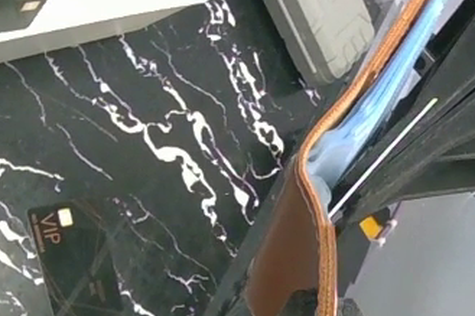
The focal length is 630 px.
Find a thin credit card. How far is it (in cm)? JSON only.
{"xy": [65, 222], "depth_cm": 41.8}
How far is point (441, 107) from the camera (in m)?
0.214
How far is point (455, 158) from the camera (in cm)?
23.0
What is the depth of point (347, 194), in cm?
21.7
